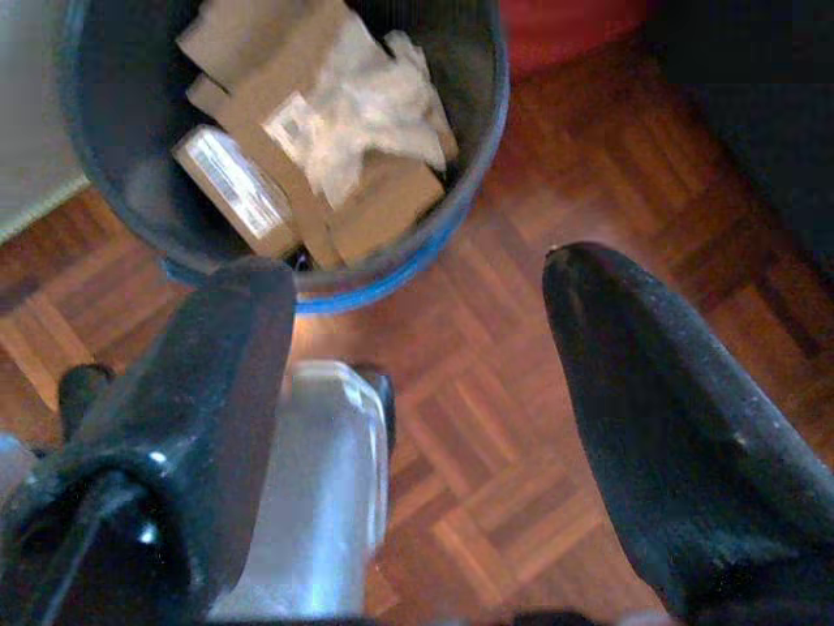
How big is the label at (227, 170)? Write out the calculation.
Actual size ≈ 10.0 cm
Edge pixels: (200, 135), (274, 228)
Apparent size = √((274 − 200)² + (228 − 135)²) = 119 px
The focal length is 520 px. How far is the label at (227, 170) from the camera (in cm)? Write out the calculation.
Distance = focal length × actual size / apparent size = 520 × 10.0 / 119 = 43.7 cm
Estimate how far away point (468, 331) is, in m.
0.62
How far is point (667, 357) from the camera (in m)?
0.06
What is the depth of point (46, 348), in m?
0.61
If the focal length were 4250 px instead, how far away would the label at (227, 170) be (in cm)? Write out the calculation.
Distance = focal length × actual size / apparent size = 4250 × 10.0 / 119 = 357.1 cm
